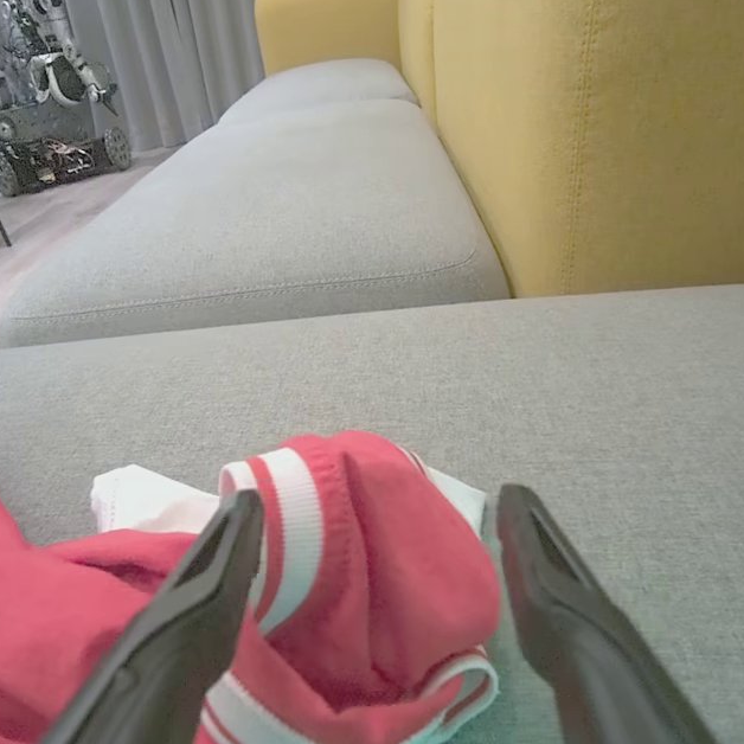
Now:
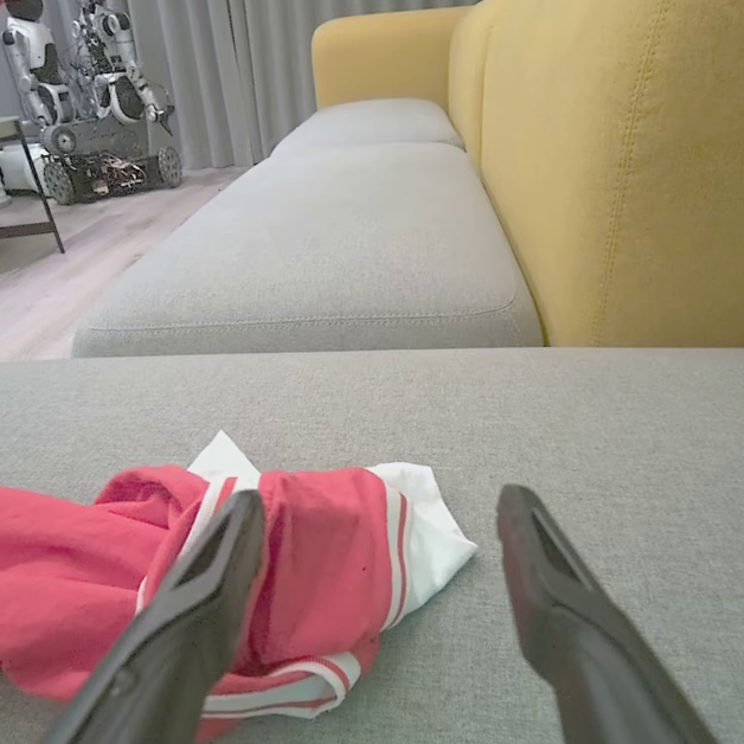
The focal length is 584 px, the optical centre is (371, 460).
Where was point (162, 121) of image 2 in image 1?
[106, 101]
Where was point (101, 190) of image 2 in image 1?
[47, 178]
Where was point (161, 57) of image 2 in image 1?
[99, 33]
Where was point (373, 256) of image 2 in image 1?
[319, 216]
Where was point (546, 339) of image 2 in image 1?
[512, 291]
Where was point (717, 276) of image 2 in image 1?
[693, 208]
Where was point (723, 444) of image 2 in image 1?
[717, 392]
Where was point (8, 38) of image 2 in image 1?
out of view
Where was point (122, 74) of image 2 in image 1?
[59, 53]
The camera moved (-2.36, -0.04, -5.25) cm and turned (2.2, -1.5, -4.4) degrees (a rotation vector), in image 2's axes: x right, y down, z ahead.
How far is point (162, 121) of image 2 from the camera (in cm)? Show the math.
Same point in image 1: (106, 101)
Lens distortion: small
Corrected for the turn = (106, 101) rotated by (-2.2, 1.5, 4.4) degrees = (156, 117)
Shift in x = 156 - 162 = -6 px, too small to triangulate
Estimated depth ~ 304.7 cm
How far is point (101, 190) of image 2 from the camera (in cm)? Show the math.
Same point in image 1: (47, 178)
Lens distortion: small
Corrected for the turn = (47, 178) rotated by (-2.2, 1.5, 4.4) degrees = (93, 186)
Shift in x = 93 - 101 = -8 px, too small to triangulate
Estimated depth ~ 301.9 cm
